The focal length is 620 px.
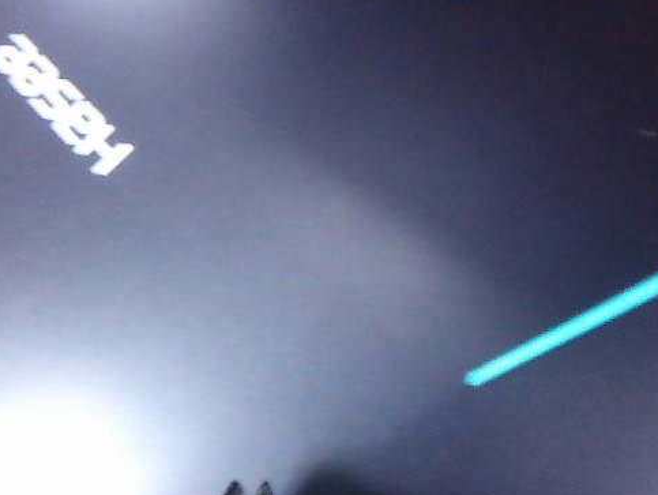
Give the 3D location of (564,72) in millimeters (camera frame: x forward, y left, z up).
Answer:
(158, -59, 44)

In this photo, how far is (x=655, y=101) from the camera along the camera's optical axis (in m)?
0.150

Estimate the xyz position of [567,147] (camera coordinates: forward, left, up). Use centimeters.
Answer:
(15.7, -5.9, 2.5)

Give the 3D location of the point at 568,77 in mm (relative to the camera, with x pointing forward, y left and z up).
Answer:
(158, -60, 42)

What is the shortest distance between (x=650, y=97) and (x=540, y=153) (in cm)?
2.7

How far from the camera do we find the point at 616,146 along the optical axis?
15.3 cm

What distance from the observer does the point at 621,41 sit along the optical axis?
154 millimetres

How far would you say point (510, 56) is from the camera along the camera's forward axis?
6.40 inches

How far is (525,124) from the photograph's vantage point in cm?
16.1

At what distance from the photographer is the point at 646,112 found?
151mm

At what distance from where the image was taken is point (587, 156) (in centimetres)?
15.5

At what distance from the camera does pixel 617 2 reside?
0.506 ft

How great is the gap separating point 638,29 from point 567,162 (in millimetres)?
35

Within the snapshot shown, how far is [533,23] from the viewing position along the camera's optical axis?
0.161 m
